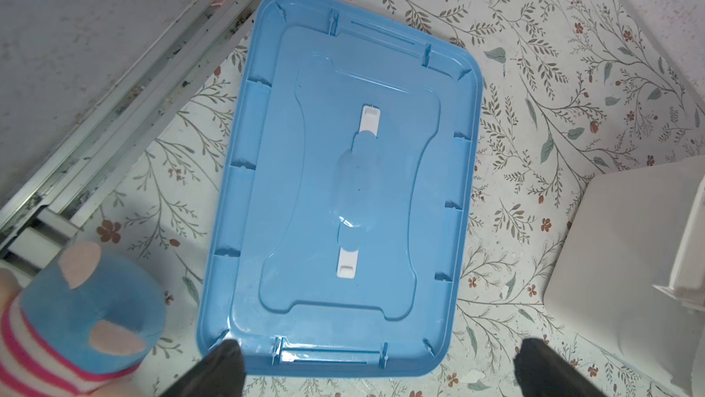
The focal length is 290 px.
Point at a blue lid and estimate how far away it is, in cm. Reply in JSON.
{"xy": [332, 273], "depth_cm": 29.2}
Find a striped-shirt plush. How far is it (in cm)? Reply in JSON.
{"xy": [55, 377], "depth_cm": 17.5}
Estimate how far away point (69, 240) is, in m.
0.253
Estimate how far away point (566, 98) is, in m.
0.393
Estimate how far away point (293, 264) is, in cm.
28.1
